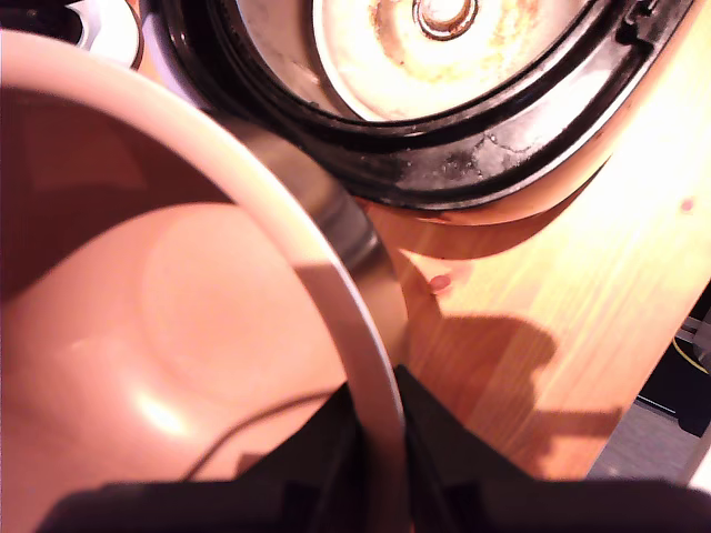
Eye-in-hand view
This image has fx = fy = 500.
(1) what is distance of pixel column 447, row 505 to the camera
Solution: 0.072 meters, roughly.
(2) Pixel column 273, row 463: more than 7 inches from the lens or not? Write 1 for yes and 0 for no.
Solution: 0
